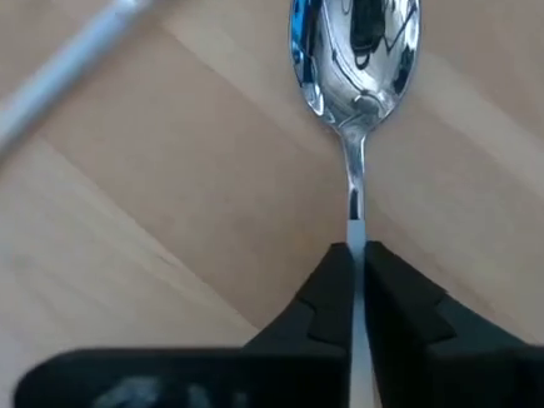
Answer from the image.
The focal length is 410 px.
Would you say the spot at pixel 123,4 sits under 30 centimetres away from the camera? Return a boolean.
True

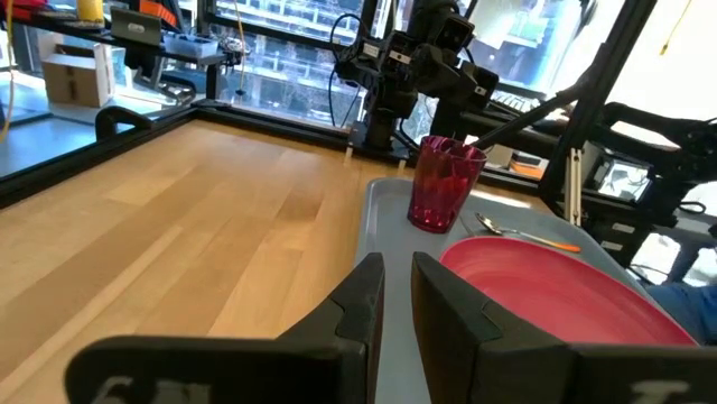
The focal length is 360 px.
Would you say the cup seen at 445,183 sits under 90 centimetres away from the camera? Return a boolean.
True

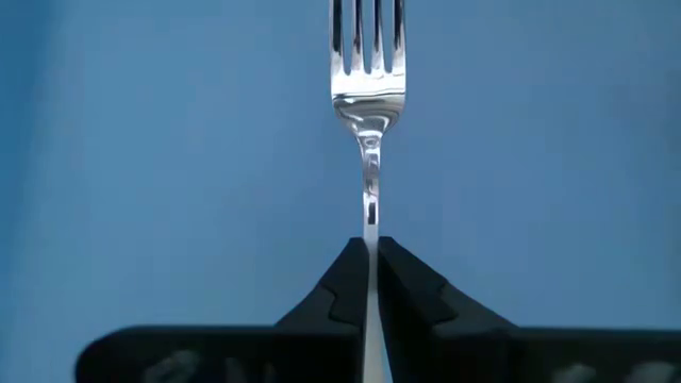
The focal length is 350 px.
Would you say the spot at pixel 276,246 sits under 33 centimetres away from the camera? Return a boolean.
True

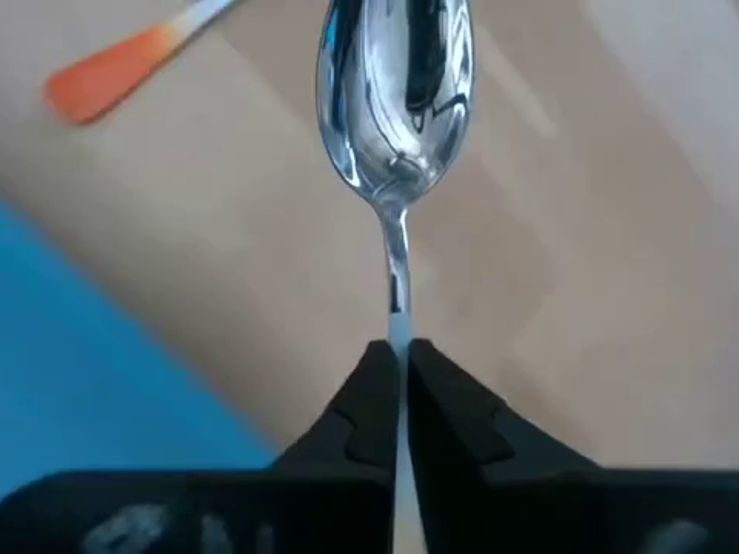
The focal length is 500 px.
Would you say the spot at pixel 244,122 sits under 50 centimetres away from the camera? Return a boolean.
True

